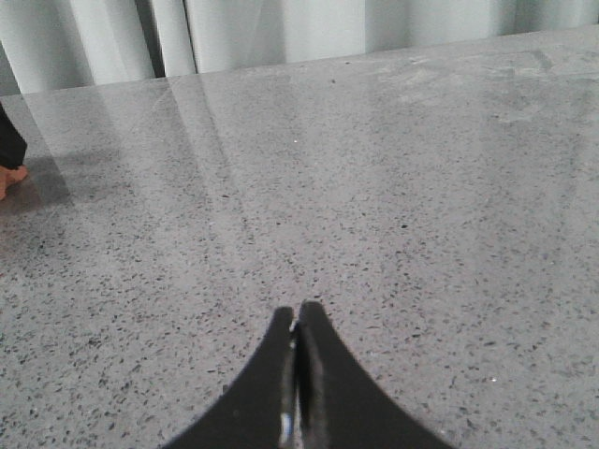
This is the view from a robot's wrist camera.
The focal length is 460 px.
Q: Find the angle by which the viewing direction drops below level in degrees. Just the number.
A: 33
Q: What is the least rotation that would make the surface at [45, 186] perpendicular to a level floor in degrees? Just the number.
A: 90
